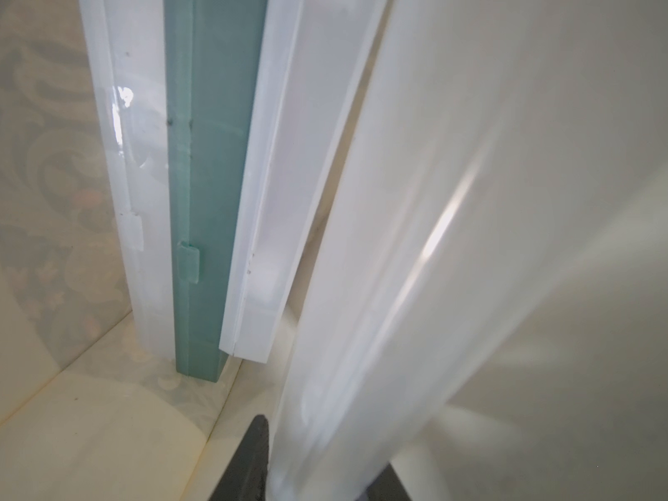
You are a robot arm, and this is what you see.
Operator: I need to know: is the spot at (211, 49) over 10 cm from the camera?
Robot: No
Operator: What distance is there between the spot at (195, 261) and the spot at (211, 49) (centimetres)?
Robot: About 7.1 cm
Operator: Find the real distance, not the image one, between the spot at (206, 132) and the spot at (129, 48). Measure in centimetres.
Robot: About 2.5 cm
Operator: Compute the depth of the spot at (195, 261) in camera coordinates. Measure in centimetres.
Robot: About 11.0 cm
